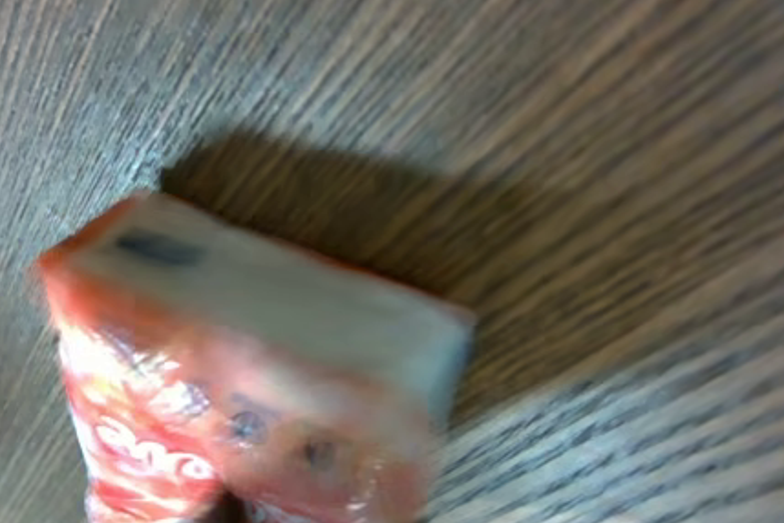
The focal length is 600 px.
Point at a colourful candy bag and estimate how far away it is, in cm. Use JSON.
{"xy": [264, 364], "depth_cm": 7.2}
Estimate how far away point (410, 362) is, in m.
0.072
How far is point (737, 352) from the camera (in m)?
0.070
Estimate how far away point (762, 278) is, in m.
0.065
